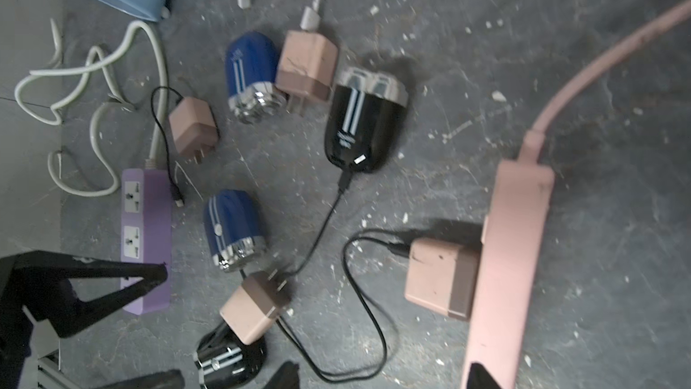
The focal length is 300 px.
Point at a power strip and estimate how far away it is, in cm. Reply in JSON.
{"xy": [146, 195], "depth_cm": 34.2}
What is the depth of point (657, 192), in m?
0.166
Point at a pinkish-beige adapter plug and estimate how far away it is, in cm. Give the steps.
Position in the image: (190, 118)
Endpoints: (172, 137), (214, 122)
Size in pixels = √((214 - 172)² + (137 - 122)²) = 45 px
Actual size ≈ 4.6 cm
Depth = focal length · actual size / size in pixels = 300 · 4.6 / 45 = 30.7 cm
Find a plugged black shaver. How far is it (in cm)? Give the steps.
Position in the image: (369, 98)
Endpoints: (329, 114), (397, 129)
Size in pixels = √((397 - 329)² + (129 - 114)²) = 70 px
Actual size ≈ 5.1 cm
Depth = focal length · actual size / size in pixels = 300 · 5.1 / 70 = 21.9 cm
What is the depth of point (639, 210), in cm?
16.9
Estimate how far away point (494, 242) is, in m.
0.161
